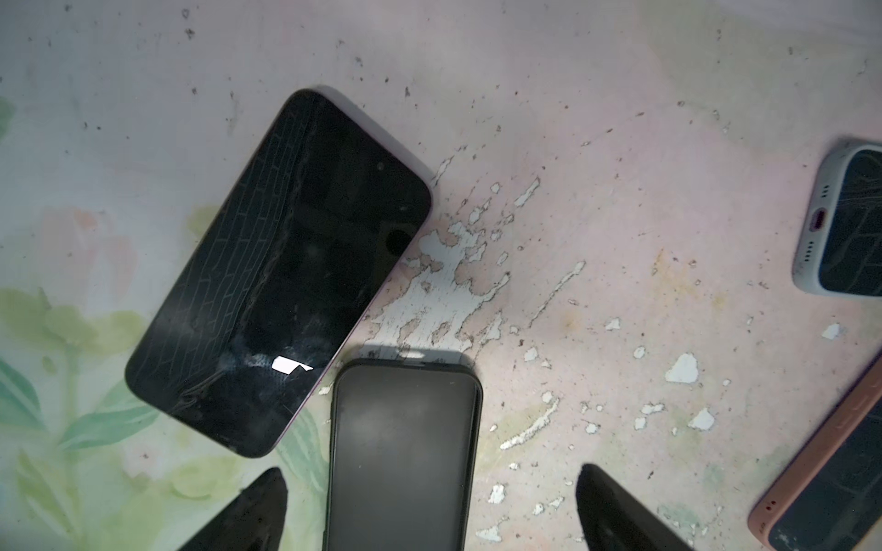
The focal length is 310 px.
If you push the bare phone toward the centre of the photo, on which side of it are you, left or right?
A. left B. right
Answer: A. left
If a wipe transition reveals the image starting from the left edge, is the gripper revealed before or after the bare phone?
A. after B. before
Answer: A. after
